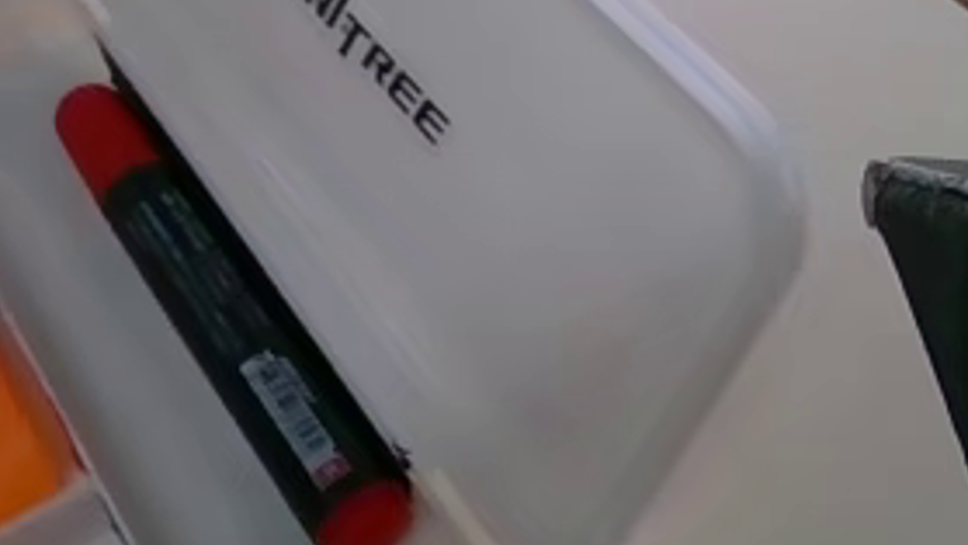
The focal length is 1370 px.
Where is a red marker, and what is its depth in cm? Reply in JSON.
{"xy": [345, 484], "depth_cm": 23.2}
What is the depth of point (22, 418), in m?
0.242
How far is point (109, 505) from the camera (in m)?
0.240
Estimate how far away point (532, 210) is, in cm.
21.0
